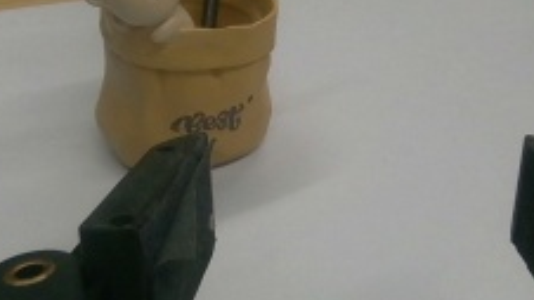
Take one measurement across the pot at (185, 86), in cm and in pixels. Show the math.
Real size: about 7.2 cm
Edge pixels: (105, 50), (272, 50)
Size in the image = 272 - 105 = 167 px
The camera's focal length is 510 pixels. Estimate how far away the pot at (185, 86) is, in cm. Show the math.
Depth = focal length * real size / size in the image = 510 * 7.2 / 167 = 22.0 cm
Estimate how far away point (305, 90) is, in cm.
32.5
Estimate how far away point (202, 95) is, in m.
0.222
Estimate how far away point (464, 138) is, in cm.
30.9
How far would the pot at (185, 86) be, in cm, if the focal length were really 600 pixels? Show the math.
Depth = focal length * real size / size in the image = 600 * 7.2 / 167 = 25.9 cm
